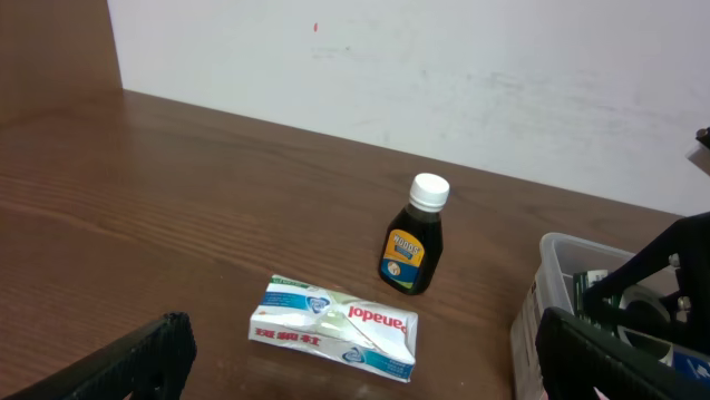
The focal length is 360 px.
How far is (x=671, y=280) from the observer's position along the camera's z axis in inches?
9.15

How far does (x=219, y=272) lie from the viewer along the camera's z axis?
0.330 metres

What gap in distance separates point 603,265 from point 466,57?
0.361 metres

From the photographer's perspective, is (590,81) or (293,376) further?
(590,81)

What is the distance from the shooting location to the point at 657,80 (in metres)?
0.490

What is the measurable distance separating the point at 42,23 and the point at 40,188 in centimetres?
28.8

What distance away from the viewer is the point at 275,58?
0.586 m

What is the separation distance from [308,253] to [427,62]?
0.348 metres

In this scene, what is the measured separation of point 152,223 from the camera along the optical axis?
14.68 inches

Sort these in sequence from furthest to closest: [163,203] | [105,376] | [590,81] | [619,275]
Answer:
1. [590,81]
2. [163,203]
3. [619,275]
4. [105,376]

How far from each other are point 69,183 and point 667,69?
2.511 feet

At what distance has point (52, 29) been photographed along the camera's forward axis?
1.736ft

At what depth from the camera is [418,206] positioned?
0.296 metres

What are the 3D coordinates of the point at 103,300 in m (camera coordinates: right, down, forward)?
(-0.200, 0.080, 0.286)

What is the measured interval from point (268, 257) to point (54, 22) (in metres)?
0.506

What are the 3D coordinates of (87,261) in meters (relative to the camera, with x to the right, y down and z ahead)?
(-0.236, 0.054, 0.317)

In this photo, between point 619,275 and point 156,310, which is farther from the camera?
point 156,310

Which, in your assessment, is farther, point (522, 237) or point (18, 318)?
point (522, 237)

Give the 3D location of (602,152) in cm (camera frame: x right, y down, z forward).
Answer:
(38.2, -7.4, 55.1)

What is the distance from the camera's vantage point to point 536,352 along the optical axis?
81 mm

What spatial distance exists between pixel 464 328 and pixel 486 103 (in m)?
0.366

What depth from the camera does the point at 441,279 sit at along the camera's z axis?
1.206 feet

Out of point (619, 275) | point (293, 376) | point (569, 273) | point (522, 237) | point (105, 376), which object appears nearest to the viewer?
point (105, 376)
